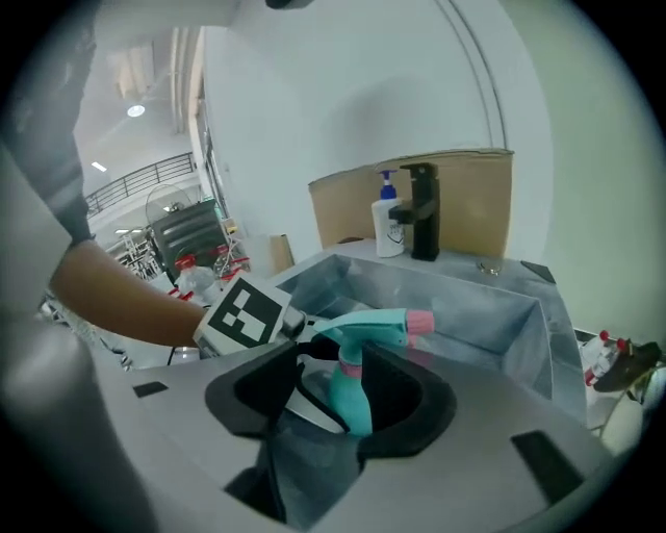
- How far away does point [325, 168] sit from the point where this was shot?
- approx. 0.521 m
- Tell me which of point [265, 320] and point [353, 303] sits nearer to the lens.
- point [265, 320]
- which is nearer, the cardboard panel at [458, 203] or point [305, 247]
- the cardboard panel at [458, 203]
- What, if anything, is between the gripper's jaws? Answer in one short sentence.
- A teal spray bottle with a pink nozzle is between the gripper's black jaws.
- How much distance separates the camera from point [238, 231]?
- approx. 1.859 m
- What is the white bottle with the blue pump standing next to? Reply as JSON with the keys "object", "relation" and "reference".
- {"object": "white bottle with blue pump", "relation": "next to", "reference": "black faucet"}
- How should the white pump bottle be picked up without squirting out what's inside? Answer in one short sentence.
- Grip it around the body and keep it upright, without pressing down on the blue pump.
